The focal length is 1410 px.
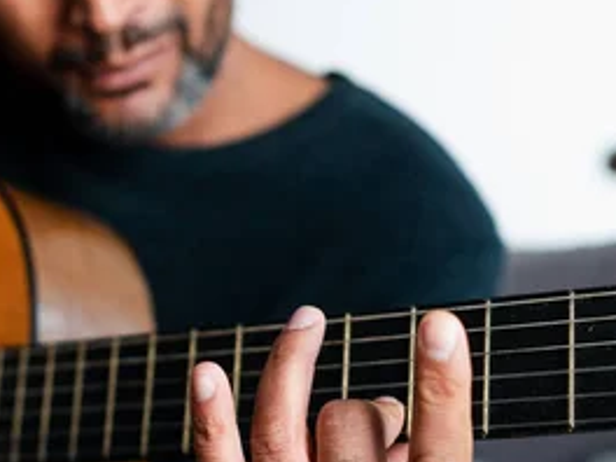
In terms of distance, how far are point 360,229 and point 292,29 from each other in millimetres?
808

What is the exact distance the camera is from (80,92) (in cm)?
106

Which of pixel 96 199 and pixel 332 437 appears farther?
pixel 96 199

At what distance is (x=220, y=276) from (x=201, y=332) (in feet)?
0.74

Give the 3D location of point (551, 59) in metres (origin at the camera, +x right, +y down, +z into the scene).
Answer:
(0.25, -0.17, 1.49)

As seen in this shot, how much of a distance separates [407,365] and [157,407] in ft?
0.65

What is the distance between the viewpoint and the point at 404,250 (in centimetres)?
99

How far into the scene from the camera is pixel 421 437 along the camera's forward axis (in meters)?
0.63

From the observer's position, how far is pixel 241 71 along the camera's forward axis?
1116mm

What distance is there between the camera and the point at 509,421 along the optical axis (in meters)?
0.67

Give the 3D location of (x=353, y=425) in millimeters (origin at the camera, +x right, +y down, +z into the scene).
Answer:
(21, 92, 664)

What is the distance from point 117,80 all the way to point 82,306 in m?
0.17

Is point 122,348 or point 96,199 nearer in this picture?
point 122,348

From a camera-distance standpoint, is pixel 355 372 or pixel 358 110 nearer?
pixel 355 372

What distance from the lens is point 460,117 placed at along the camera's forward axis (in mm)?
1545

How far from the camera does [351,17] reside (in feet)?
5.63

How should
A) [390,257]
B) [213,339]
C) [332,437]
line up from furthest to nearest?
1. [390,257]
2. [213,339]
3. [332,437]

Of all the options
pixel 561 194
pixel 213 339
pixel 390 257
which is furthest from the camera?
pixel 561 194

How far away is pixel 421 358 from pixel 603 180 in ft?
3.53

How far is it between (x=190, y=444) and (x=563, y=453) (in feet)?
2.19

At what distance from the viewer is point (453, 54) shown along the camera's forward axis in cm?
155

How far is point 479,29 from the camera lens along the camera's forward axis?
4.96 feet

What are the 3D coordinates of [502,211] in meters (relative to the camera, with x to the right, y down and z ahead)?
(0.22, -0.02, 1.61)
